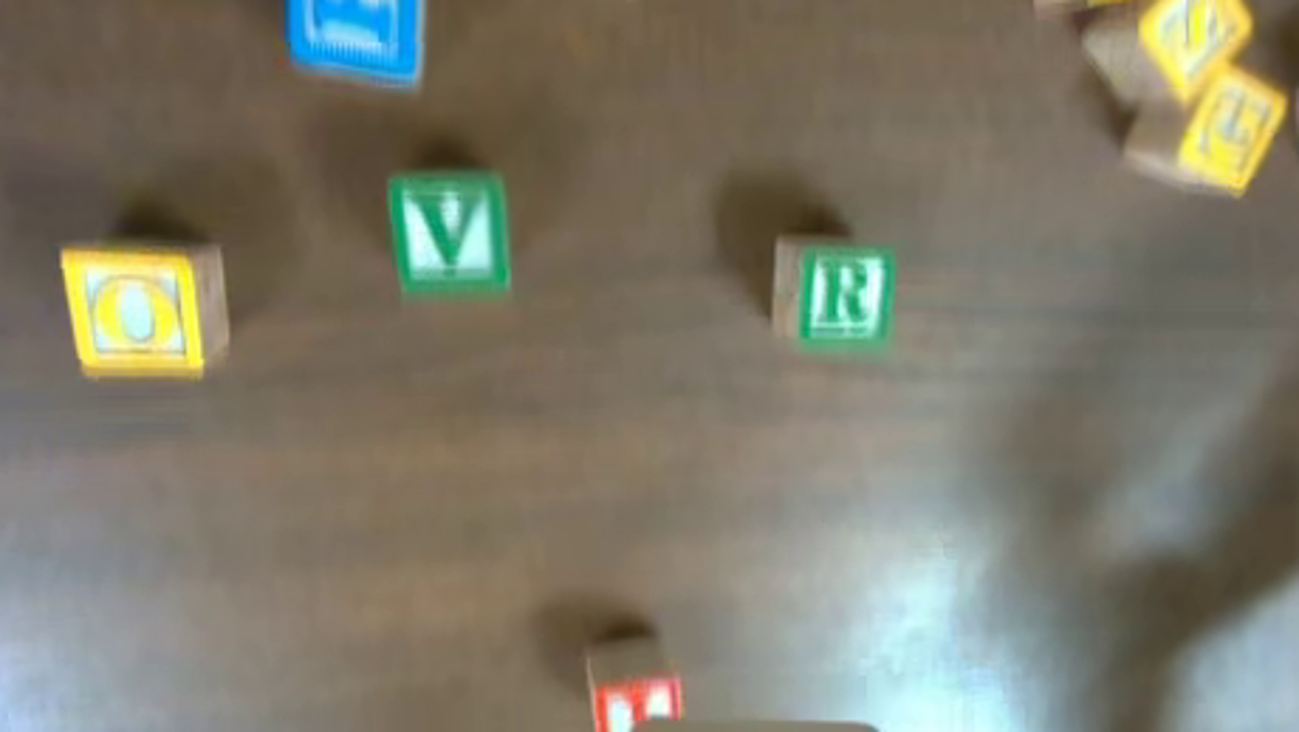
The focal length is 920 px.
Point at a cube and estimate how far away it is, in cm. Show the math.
Pixel: (145, 292)
Edge pixels: (145, 247), (145, 374)
Size in the image = 374 - 247 = 127 px
Real size ~ 3.4 cm
Distance = focal length * real size / size in the image = 920 * 3.4 / 127 = 24.6 cm
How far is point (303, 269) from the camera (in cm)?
27.6
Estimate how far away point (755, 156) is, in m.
0.296
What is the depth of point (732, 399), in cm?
32.4
